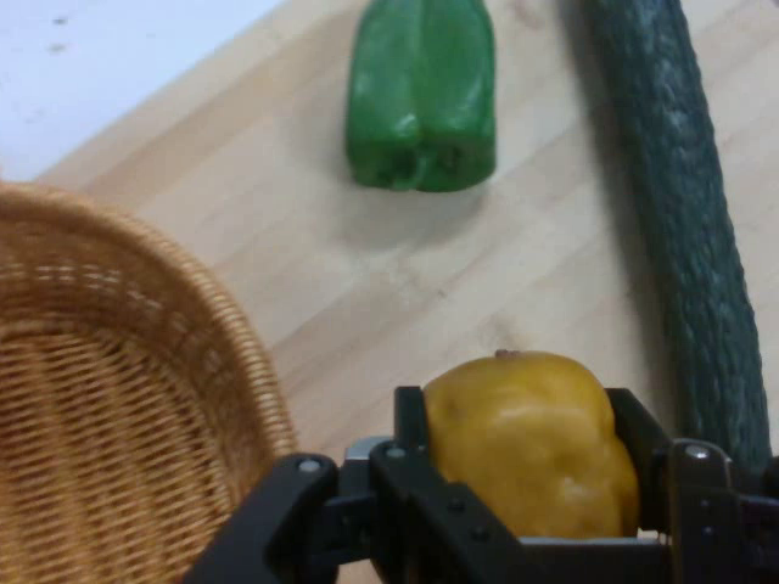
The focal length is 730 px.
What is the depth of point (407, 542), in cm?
11.7
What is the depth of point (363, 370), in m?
0.330
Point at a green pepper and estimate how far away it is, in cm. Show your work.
Pixel: (420, 90)
Endpoints: (347, 96), (494, 96)
Span in pixels = 494 − 347 = 147 px
Actual span ≈ 5.8 cm
Depth = focal length × actual span ÷ span in pixels = 730 × 5.8 ÷ 147 = 28.8 cm
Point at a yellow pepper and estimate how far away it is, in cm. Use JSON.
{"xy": [530, 438], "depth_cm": 14.6}
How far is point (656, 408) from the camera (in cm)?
31.9
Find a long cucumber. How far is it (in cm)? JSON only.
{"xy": [687, 232], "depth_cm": 30.9}
